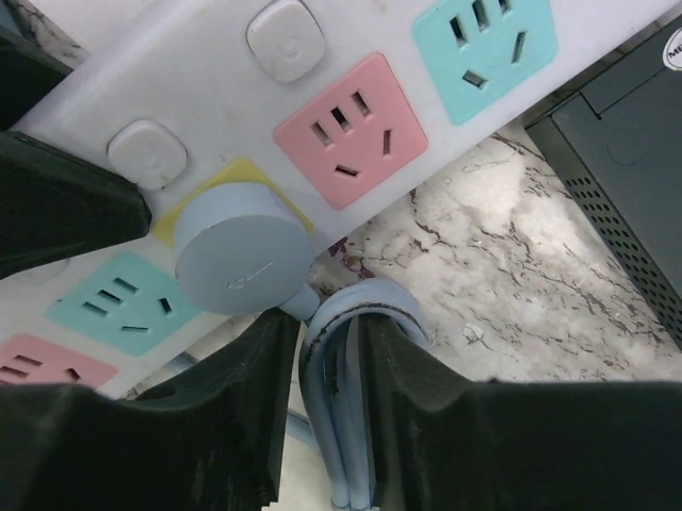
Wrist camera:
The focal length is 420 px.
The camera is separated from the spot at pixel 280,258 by 11.0cm.
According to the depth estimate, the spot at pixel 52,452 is 3.1cm from the camera.
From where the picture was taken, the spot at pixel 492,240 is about 15.1cm away.
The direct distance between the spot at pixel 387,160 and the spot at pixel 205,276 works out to 5.8cm.
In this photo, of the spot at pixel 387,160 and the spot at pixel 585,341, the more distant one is the spot at pixel 585,341.
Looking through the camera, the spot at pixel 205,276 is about 10.6cm away.
